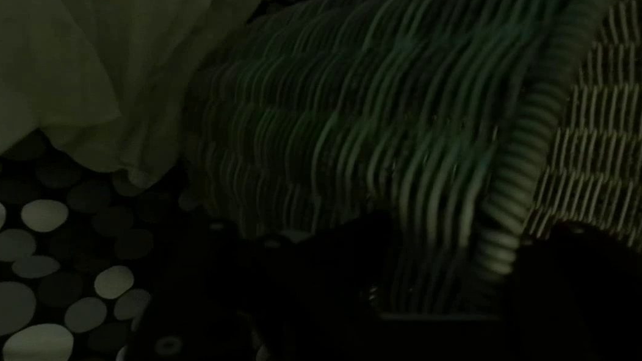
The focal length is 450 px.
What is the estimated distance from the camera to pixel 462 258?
0.118 meters

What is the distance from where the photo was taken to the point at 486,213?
113mm

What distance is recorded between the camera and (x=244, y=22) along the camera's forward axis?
0.340 m

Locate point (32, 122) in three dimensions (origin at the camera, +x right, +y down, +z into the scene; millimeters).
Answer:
(-161, -32, 242)

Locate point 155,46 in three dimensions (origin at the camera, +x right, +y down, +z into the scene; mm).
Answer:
(-107, -88, 284)

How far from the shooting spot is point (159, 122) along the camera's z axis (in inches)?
12.67

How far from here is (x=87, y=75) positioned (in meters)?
0.245

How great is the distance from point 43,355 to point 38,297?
0.173 ft

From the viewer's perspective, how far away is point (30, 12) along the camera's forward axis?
21.1cm

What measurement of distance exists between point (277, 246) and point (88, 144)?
8.94 inches

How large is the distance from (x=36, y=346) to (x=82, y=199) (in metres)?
0.126

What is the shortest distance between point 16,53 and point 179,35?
101 millimetres

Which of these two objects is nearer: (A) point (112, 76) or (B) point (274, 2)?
(A) point (112, 76)

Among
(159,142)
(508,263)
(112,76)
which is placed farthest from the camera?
(159,142)

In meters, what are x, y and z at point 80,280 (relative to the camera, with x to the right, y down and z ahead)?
(-0.194, 0.081, 0.355)

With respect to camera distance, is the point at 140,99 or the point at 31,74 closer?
the point at 31,74

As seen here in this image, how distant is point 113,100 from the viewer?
26.3cm

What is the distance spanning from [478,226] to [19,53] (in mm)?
232

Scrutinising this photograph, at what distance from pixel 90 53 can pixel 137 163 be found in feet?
0.342

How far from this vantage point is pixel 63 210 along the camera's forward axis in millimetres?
330

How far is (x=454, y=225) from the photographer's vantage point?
0.393 feet

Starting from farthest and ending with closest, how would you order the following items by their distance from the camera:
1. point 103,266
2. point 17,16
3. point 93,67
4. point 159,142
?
1. point 103,266
2. point 159,142
3. point 93,67
4. point 17,16

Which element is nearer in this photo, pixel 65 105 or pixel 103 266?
pixel 65 105
